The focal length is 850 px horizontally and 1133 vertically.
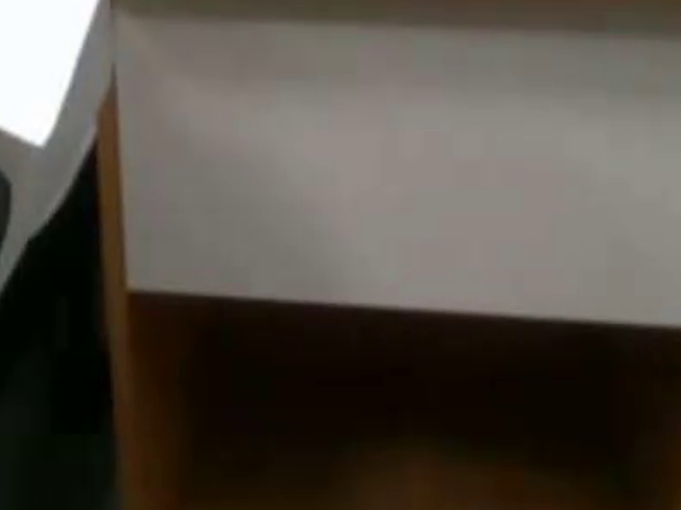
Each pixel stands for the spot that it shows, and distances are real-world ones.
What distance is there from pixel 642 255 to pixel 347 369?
39.6 centimetres

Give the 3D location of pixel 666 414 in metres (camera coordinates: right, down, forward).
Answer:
(0.231, 0.084, 0.632)

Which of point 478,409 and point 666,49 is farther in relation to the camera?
point 478,409

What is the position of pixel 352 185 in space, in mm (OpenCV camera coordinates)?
(6, -30, 480)

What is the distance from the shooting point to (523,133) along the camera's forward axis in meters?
0.468

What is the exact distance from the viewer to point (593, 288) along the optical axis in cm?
49.7

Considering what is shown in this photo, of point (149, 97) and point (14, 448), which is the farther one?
point (14, 448)

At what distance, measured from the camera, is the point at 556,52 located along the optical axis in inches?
17.82

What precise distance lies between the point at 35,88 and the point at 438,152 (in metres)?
0.314

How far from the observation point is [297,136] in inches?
18.57

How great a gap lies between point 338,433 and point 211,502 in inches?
5.07

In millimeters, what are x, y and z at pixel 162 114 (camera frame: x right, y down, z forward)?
(-101, -60, 471)

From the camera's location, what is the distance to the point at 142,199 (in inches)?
19.30

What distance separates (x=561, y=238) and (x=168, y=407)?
30.5 cm

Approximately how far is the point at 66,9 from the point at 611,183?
1.178 ft

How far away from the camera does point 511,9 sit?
44.6cm

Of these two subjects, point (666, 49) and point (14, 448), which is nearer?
point (666, 49)

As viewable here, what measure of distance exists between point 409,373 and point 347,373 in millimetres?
60

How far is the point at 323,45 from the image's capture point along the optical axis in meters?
0.454

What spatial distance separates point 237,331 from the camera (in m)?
0.855

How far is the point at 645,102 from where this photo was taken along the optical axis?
0.461 meters
